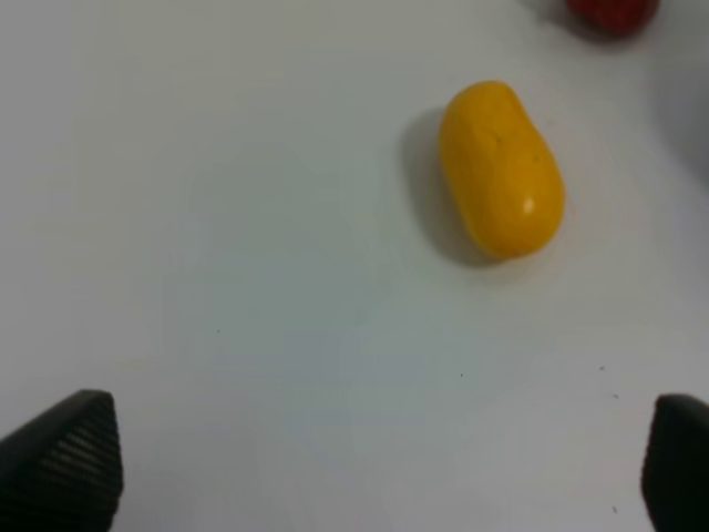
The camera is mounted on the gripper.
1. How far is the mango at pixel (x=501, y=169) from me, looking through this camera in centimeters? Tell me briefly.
The mango at pixel (x=501, y=169) is at a depth of 35.9 centimetres.
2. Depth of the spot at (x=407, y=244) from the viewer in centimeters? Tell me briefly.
From where the picture was taken, the spot at (x=407, y=244) is about 40.0 centimetres away.
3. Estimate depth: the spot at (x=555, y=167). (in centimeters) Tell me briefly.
Measured from the camera, the spot at (x=555, y=167) is 37.4 centimetres away.
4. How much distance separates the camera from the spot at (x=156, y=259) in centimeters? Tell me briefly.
The camera is separated from the spot at (x=156, y=259) by 38.9 centimetres.
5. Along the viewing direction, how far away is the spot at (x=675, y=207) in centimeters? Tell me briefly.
Looking through the camera, the spot at (x=675, y=207) is about 42.1 centimetres away.
